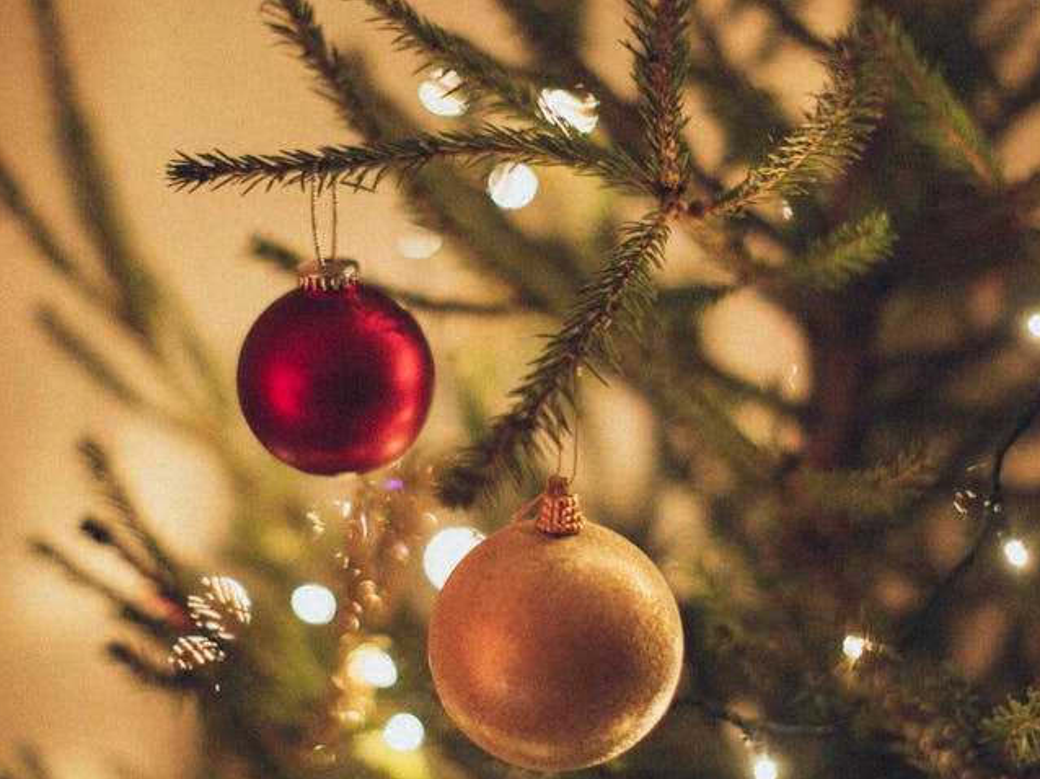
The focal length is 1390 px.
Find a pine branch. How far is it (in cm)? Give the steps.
Location: (400, 158)
Endpoints: (168, 170), (634, 167)
Size in pixels = √((634 − 168)² + (170 − 167)²) = 466 px
Real size ≈ 11.1 cm
Depth = focal length × real size ÷ size in pixels = 1390 × 11.1 ÷ 466 = 33.1 cm
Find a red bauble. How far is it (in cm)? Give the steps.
Location: (336, 375)
Endpoints: (318, 266), (351, 473)
Size in pixels = √((351 − 318)² + (473 − 266)²) = 210 px
Real size ≈ 5.7 cm
Depth = focal length × real size ÷ size in pixels = 1390 × 5.7 ÷ 210 = 37.7 cm
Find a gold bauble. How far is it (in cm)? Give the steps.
Location: (558, 642)
Endpoints: (546, 768), (564, 492)
Size in pixels = √((564 − 546)² + (768 − 492)²) = 277 px
Real size ≈ 6.5 cm
Depth = focal length × real size ÷ size in pixels = 1390 × 6.5 ÷ 277 = 32.6 cm
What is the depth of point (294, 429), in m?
0.38
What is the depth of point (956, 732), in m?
0.36
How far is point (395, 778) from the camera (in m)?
0.51
